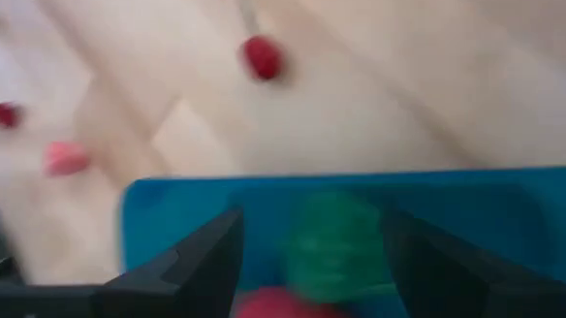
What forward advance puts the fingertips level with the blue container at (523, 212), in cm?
1.3cm
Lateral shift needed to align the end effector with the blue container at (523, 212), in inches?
3.3in right
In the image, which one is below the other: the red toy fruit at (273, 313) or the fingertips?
the red toy fruit at (273, 313)
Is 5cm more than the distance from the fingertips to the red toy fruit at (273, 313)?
nope
